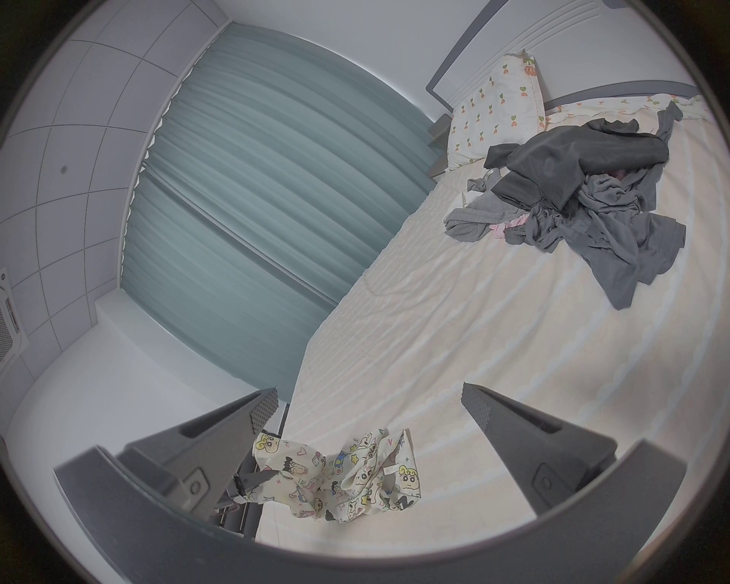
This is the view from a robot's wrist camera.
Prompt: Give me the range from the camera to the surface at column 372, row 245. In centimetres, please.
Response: approximately 155 centimetres

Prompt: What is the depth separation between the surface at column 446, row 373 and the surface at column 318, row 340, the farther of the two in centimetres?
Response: approximately 102 centimetres

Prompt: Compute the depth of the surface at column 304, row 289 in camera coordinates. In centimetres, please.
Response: approximately 166 centimetres

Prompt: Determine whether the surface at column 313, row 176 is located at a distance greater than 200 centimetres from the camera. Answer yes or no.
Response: no

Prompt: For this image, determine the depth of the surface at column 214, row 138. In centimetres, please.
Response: approximately 109 centimetres

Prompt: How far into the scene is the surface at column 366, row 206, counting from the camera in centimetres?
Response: approximately 142 centimetres

